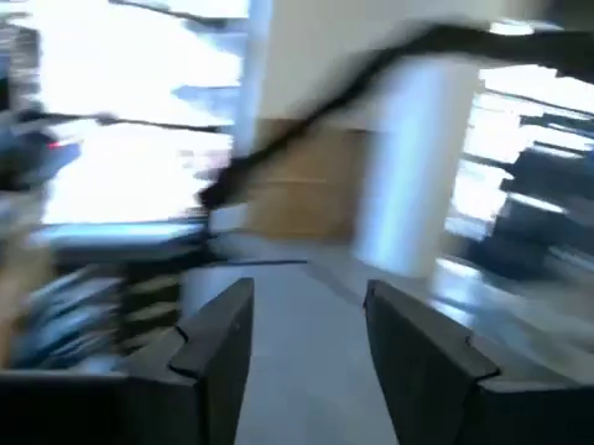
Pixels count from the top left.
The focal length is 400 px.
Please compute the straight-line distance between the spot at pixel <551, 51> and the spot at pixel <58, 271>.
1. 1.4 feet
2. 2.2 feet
2
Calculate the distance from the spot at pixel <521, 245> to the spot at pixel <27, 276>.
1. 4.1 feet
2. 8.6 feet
2
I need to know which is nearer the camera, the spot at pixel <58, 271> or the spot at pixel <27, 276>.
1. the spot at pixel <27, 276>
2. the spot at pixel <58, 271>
1
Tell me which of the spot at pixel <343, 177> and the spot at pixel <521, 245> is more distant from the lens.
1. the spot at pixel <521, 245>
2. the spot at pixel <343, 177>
2
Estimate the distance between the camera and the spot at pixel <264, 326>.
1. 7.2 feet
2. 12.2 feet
1
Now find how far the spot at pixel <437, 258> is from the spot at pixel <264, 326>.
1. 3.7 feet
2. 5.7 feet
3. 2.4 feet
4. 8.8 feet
2
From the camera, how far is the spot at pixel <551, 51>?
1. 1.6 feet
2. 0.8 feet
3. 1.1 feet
1
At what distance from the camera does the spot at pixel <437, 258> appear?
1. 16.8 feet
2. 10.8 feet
2
